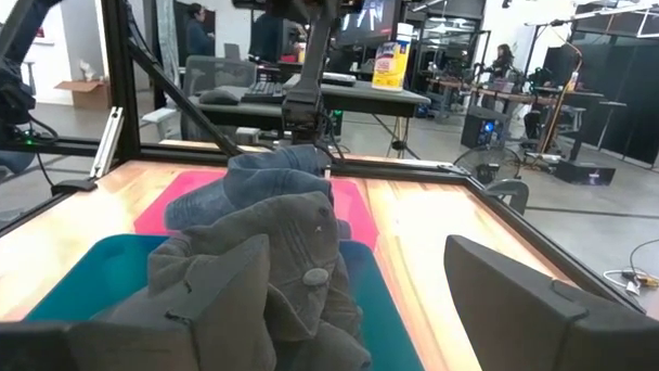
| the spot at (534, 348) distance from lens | 3 in |
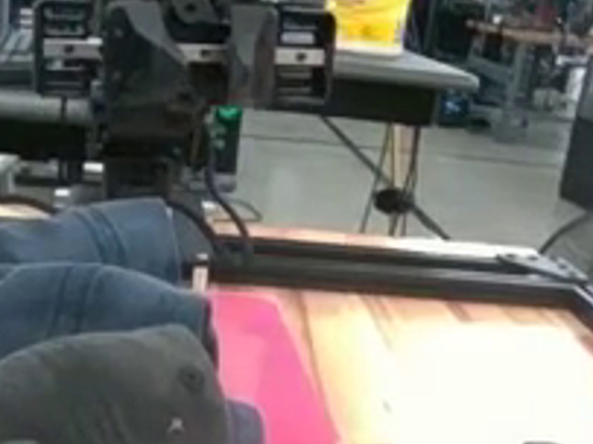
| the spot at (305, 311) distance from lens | 29 in |
